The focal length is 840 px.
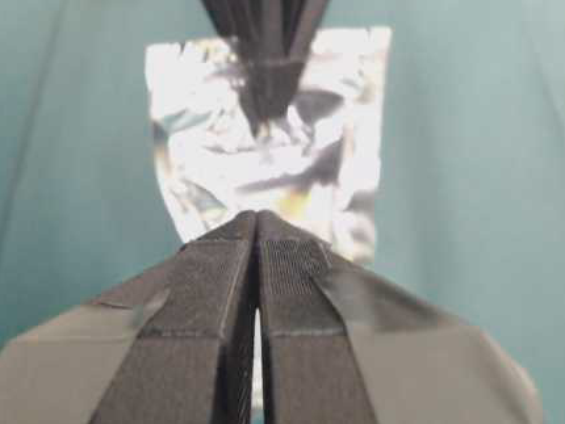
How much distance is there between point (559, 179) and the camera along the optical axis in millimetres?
411

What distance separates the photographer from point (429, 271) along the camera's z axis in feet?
1.232

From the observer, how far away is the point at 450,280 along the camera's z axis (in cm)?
37.3

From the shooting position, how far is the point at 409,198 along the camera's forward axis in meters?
0.401

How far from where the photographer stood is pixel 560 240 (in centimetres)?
38.8

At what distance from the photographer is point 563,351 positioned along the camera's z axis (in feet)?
1.158
